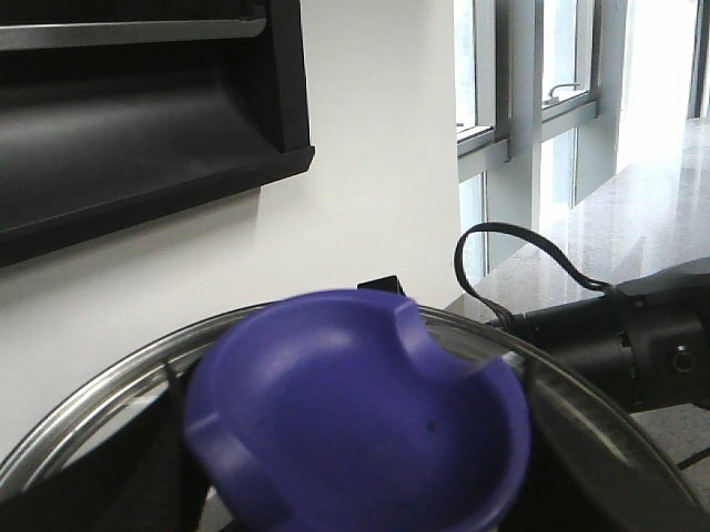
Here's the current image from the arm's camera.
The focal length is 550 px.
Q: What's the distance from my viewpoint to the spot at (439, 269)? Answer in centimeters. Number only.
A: 83.4
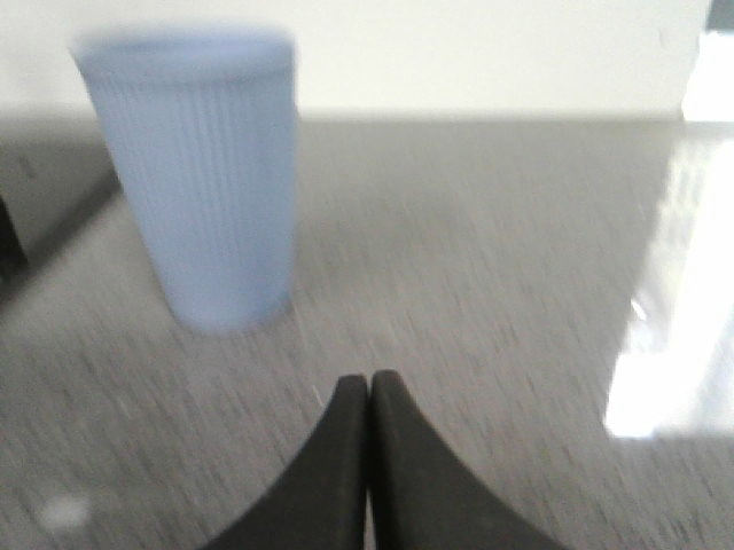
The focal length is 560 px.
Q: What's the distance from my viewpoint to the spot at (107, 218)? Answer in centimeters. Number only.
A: 37.1
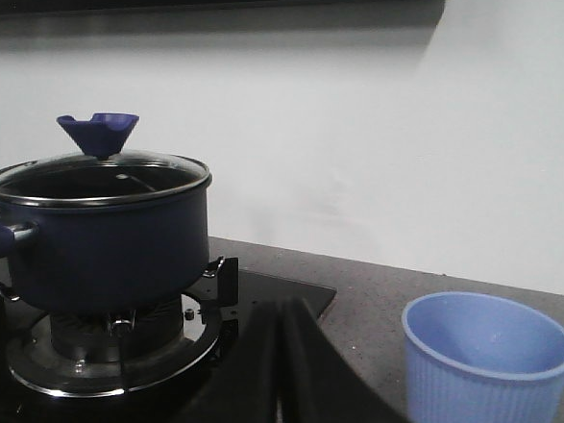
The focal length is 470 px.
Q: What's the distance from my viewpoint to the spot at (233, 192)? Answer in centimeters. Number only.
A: 66.6
